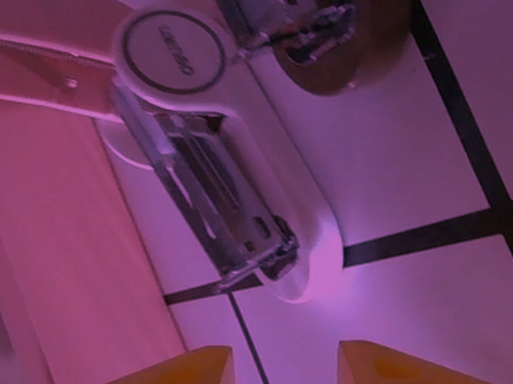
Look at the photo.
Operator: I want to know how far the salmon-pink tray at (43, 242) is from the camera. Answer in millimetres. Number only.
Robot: 194
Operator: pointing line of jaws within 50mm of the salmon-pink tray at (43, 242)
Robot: No
